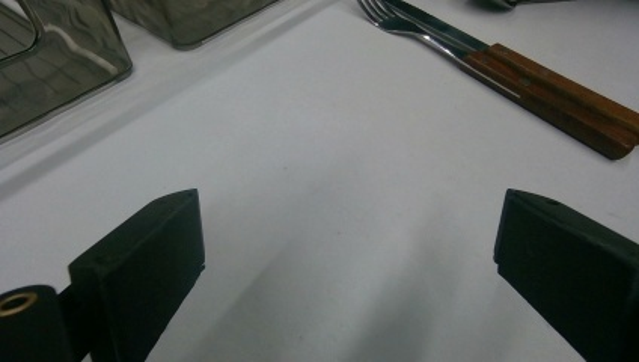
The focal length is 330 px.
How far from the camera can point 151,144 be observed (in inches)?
6.18

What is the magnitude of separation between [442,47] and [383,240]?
0.149m

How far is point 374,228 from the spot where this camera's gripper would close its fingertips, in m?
0.032

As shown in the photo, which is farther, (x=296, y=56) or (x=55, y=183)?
(x=296, y=56)

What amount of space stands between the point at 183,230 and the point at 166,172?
82mm

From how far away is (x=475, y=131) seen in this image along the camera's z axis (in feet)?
0.586

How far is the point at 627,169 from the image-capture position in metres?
0.170

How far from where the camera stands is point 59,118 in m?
0.162

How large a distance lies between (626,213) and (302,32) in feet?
0.681

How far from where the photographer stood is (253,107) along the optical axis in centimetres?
17.7

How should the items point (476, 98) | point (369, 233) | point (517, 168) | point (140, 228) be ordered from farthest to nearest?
point (476, 98) → point (517, 168) → point (369, 233) → point (140, 228)

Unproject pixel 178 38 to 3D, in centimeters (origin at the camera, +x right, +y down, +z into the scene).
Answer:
(-8.4, -8.5, 19.3)

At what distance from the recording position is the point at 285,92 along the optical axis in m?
0.186

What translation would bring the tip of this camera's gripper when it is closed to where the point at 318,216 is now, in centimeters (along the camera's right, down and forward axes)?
(-1.0, 0.8, 2.8)

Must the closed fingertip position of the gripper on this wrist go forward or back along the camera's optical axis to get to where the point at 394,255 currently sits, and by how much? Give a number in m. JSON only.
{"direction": "forward", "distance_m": 0.020}

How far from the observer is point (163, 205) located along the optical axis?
77 mm

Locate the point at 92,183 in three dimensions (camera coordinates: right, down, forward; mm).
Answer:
(-99, 1, 142)

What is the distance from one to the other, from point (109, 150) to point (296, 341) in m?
0.122

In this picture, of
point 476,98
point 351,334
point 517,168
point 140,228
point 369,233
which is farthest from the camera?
point 476,98

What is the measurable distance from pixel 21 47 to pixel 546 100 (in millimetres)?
259

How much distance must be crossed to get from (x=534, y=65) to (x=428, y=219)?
130mm

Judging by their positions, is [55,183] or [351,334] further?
[55,183]

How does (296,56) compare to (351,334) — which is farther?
(296,56)

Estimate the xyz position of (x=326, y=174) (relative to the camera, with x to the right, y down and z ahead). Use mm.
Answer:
(3, -3, 155)

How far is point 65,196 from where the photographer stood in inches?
5.40

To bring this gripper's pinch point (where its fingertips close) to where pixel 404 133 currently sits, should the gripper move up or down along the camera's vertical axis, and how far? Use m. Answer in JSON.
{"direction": "up", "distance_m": 0.033}

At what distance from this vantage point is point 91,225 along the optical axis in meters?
0.131
